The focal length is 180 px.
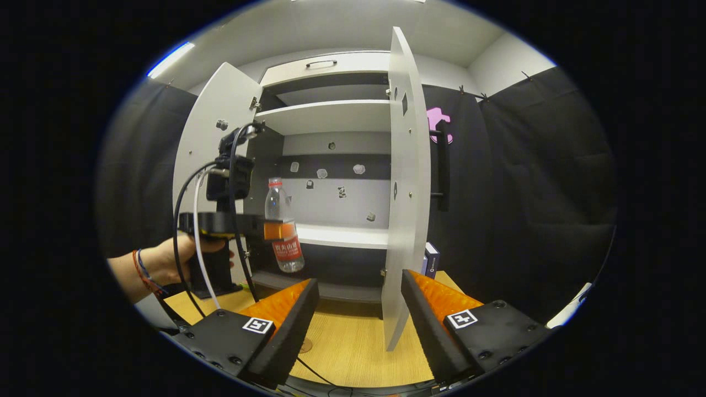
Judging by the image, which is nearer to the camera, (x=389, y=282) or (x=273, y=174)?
(x=389, y=282)

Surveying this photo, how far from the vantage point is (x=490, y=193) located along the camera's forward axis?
81.4 cm

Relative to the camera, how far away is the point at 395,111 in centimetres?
37.0

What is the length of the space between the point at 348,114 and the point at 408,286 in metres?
0.624

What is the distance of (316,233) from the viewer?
56.3 centimetres

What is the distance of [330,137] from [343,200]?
0.356 metres

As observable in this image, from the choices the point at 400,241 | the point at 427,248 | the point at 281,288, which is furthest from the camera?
the point at 427,248

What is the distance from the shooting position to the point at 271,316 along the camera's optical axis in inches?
2.94

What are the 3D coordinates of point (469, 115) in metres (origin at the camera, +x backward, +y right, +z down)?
(-0.826, 0.759, -0.649)

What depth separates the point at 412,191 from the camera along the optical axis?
0.230 meters

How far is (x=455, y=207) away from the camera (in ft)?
2.820

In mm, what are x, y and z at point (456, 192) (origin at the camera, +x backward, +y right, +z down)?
(-857, 578, -64)

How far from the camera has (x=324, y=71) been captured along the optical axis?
1.520ft

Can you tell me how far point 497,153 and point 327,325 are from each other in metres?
1.320

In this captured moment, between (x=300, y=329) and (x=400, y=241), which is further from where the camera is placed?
(x=400, y=241)

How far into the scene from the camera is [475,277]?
0.837m

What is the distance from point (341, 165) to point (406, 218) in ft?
1.981

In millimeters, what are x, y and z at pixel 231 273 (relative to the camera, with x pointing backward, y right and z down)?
(-412, -380, 251)

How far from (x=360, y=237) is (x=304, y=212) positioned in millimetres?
407

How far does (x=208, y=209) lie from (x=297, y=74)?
2.013 feet

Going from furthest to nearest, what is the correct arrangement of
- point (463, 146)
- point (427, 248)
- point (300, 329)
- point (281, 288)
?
1. point (463, 146)
2. point (427, 248)
3. point (281, 288)
4. point (300, 329)

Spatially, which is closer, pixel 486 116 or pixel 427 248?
pixel 427 248

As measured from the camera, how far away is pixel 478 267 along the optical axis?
2.735 ft
